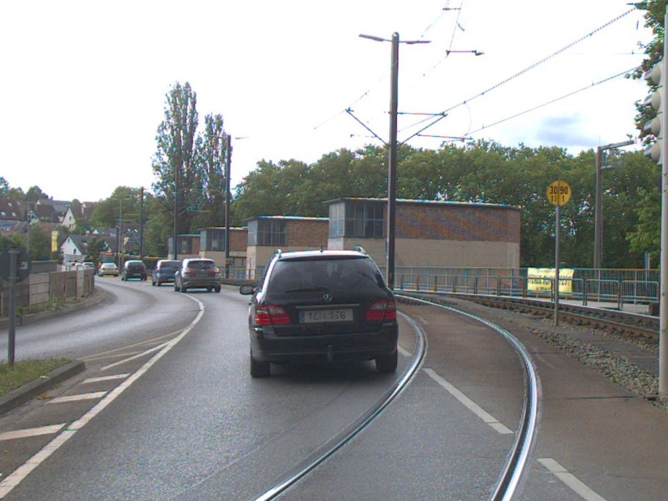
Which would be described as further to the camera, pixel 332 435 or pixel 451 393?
pixel 451 393

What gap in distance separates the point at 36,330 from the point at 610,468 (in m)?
21.0

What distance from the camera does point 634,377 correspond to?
13.7 metres

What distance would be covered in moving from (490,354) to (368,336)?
5.01 metres

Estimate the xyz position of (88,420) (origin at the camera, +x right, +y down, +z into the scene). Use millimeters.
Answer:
(-2410, 1585, 10620)

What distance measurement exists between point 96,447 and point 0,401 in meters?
2.92

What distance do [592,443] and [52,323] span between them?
69.9 ft

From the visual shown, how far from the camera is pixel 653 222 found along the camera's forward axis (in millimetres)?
34489

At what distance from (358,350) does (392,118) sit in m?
30.0

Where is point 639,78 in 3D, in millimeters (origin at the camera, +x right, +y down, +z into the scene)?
(9604, -5164, 33151)

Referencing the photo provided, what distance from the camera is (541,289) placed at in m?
44.3

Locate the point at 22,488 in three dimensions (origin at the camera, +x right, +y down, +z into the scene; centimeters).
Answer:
(-210, 153, 734)

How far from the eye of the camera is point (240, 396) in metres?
11.9

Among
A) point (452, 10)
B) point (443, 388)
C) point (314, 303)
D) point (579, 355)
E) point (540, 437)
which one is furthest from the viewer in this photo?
point (452, 10)

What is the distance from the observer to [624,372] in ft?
46.8

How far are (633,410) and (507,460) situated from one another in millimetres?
2588

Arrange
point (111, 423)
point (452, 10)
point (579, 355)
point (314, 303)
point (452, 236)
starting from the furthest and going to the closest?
point (452, 236), point (452, 10), point (579, 355), point (314, 303), point (111, 423)

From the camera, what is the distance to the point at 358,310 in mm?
11201

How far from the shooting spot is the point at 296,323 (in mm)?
11271

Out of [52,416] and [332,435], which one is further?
[52,416]

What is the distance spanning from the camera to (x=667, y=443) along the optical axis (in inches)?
320

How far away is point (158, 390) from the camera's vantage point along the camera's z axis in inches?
502

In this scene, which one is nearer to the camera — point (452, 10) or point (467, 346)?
point (467, 346)
